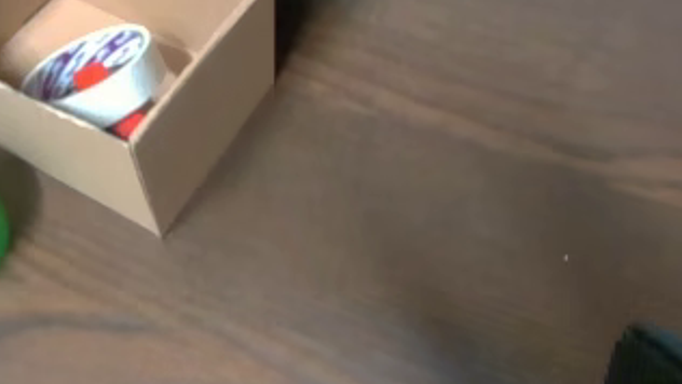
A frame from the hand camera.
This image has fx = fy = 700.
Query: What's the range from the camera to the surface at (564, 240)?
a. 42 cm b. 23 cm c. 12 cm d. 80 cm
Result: a. 42 cm
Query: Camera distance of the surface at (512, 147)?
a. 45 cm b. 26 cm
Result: a. 45 cm
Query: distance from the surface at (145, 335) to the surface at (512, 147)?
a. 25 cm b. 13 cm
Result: a. 25 cm
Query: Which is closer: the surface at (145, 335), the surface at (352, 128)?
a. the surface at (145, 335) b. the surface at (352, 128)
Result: a. the surface at (145, 335)
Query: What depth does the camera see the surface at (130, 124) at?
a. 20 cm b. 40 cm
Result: b. 40 cm
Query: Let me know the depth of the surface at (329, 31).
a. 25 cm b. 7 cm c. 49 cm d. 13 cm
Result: c. 49 cm
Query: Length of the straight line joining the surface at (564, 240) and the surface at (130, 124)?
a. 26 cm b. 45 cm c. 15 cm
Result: a. 26 cm
